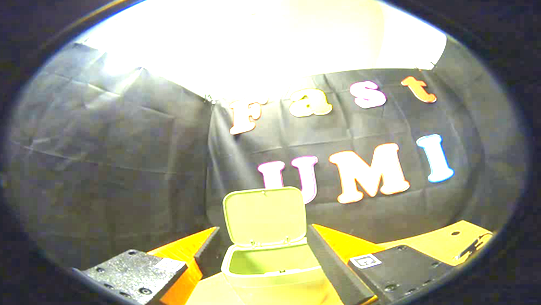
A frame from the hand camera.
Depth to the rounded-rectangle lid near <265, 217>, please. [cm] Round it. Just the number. 37
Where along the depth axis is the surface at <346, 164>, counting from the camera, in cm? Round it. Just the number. 74
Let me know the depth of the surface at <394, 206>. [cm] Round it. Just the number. 61
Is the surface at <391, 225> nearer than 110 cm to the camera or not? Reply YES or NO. YES
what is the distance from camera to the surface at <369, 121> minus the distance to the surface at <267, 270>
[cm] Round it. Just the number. 41
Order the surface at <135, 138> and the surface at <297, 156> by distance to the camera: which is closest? surface at <135, 138>
